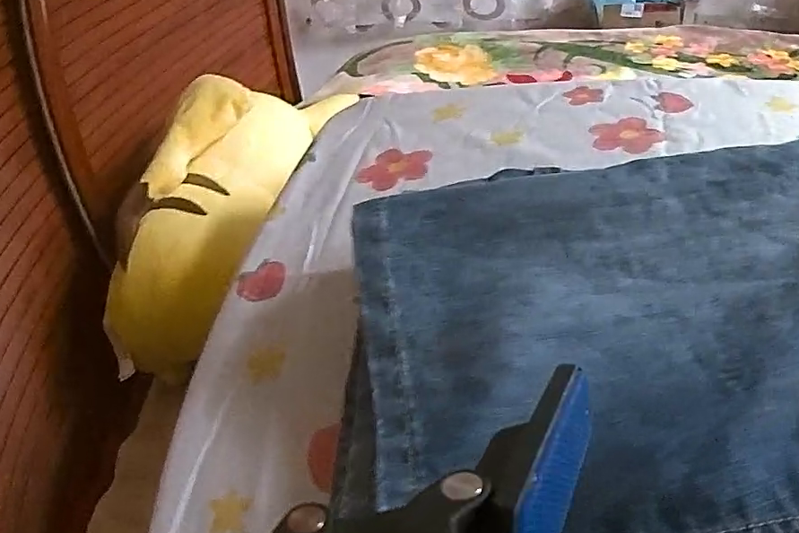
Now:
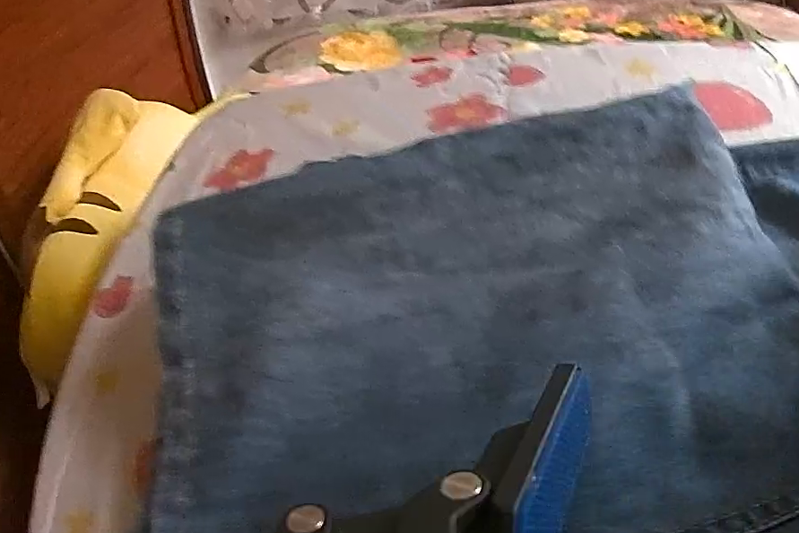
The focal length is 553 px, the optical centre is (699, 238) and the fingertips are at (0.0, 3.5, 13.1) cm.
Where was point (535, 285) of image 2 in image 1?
[756, 295]
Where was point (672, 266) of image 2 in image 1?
out of view
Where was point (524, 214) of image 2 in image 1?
[736, 233]
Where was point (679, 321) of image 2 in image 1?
out of view
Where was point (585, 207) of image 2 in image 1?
[785, 231]
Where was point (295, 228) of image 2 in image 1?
[519, 230]
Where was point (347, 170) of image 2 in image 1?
[571, 180]
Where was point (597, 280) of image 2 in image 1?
out of view
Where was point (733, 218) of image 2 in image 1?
out of view
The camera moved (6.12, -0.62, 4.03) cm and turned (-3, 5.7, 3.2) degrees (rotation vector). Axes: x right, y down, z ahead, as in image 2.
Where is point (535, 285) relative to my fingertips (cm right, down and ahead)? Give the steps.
Match in image 1: (756, 295)
Lens distortion: small
With the camera's turn undone = (756, 295) rotated by (3, -5.7, -3.2) degrees = (703, 264)
Disparity in x = 703 - 535 = 168 px
Pixels from centre = 703 - 699 = 4 px
Depth = (focal length * move right - pixels from centre * move ahead) / disparity = (553 * 6.12 - 4 * 4.03) / 168 = (3384.36 - 16.12) / 168 = 3368.24 / 168 = 20.0 cm
Right of the camera ≈ -6.1 cm
Down from the camera ≈ 1.8 cm
Offset = (right, down, depth) - fingertips = (-6.1, 1.8, 20.0) - (0.0, 3.5, 13.1) = (-6.1, -1.7, 6.9) cm
Between the fingers? no
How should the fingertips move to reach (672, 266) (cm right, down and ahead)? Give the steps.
Match in image 1: out of view, so can't triangulate
Estimated depth ≈ 20.6 cm
Right of the camera = (x - centre x) * depth / focal length = (672 - 699) * 20.6 / 553 = -1.0 cm
Down from the camera = (y - centre y) * depth / focal length = (266 - 238) * 20.6 / 553 = 1.0 cm
Offset = (right, down, depth) - fingertips = (-1.0, 1.0, 20.6) - (0.0, 3.5, 13.1) = (-1.0, -2.5, 7.5) cm
Between the fingers? no
